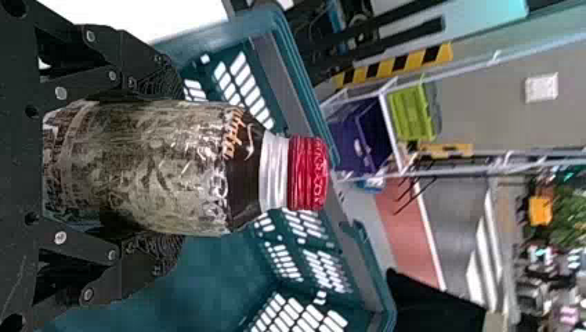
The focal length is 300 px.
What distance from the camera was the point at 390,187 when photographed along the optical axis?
2871mm

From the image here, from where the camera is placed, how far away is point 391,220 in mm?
3038

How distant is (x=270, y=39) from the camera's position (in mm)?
289

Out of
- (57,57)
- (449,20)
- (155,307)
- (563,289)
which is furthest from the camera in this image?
(563,289)

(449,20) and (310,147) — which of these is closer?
(310,147)

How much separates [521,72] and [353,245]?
174.0cm

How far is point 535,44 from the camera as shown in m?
1.39

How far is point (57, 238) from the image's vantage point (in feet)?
0.32

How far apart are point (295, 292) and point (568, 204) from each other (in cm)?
471.7

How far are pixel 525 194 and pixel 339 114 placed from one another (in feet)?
11.99

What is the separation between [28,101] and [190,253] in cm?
42.6

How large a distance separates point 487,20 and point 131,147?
197.7 centimetres

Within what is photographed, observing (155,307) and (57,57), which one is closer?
(57,57)

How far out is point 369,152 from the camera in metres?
1.85

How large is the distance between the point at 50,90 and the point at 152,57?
6.1cm

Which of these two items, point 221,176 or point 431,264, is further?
point 431,264

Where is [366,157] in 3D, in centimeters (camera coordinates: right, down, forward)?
(44.1, -4.7, 179.0)

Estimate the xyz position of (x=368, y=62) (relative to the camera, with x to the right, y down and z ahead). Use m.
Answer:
(0.522, -0.707, 2.074)

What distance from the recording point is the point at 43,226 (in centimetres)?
9.0

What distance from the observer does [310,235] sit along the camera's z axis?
435 millimetres

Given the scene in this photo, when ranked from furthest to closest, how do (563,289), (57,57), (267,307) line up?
(563,289) > (267,307) > (57,57)

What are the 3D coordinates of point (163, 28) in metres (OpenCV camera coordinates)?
(-0.201, -0.212, 0.462)

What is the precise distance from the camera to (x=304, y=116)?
0.32 metres
